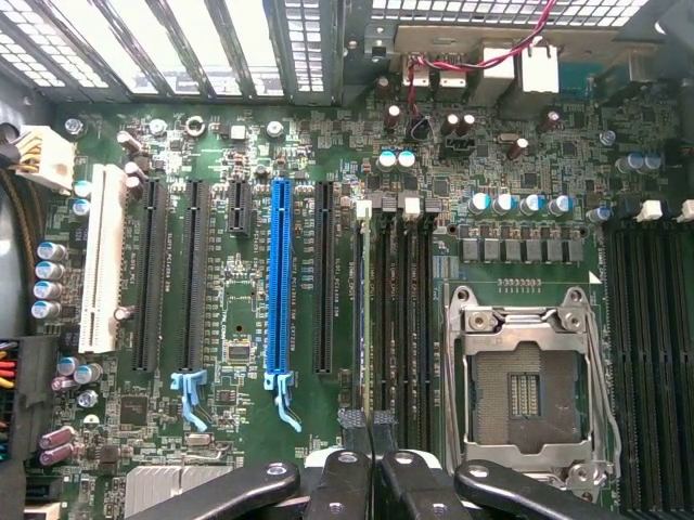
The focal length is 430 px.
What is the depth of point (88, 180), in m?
0.21
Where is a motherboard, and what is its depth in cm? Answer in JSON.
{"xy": [283, 268], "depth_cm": 20.0}
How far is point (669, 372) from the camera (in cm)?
20.5
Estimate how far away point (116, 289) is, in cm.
20.0
